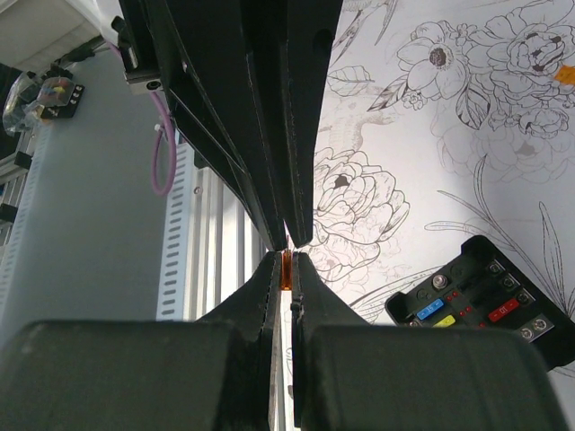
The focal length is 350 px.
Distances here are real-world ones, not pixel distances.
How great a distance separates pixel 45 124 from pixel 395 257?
0.758m

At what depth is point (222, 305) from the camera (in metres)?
0.086

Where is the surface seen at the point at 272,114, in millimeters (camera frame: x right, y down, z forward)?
(-6, -36, 124)

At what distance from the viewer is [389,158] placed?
13.03 inches

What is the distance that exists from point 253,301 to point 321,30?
85 mm

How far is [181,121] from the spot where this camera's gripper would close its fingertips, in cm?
7.4

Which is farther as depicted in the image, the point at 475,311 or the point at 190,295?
the point at 190,295

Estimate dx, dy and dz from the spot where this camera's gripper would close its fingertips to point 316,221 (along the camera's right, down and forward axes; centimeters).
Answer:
(3.1, -1.4, 19.6)

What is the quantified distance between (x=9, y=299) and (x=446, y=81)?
0.682 metres

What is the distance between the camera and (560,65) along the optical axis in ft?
0.938

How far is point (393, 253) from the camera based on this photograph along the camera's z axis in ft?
0.981

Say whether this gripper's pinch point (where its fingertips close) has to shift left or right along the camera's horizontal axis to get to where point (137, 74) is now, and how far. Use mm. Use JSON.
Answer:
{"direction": "left", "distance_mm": 59}

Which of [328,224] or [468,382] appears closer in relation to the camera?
[468,382]

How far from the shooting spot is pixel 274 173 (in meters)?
0.132

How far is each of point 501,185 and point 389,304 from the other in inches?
5.19

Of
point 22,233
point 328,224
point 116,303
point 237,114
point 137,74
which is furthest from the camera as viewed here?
point 22,233

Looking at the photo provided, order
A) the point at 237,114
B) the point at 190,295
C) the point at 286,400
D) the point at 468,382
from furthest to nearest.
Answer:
the point at 190,295
the point at 286,400
the point at 237,114
the point at 468,382

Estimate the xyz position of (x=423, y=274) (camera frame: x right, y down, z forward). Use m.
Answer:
(0.107, 0.045, 0.282)

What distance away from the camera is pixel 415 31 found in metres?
0.366

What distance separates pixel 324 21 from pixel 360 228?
230 mm

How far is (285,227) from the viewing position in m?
0.148

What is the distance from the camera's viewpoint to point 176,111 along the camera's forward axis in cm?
15.3

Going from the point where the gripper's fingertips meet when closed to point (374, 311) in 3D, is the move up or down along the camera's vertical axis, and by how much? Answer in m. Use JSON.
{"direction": "down", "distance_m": 0.059}

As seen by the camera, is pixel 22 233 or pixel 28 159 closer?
pixel 22 233

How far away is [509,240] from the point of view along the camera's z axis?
0.857ft

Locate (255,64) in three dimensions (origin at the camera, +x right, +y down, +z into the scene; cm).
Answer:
(-1.1, -5.0, 11.6)

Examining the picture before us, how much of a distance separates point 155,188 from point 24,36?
0.491 m
